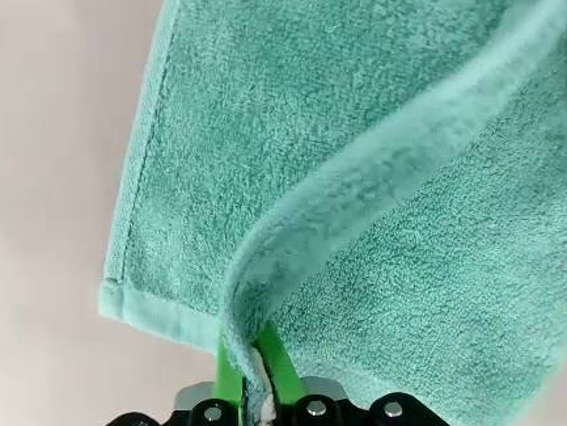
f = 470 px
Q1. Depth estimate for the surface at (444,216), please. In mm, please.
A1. 162mm

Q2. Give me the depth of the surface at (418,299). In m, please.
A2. 0.173m

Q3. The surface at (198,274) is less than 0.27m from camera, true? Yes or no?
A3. yes

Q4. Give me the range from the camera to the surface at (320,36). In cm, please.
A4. 14.6cm

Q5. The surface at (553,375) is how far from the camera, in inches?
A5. 6.9in

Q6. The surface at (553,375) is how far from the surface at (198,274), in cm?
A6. 15.8cm

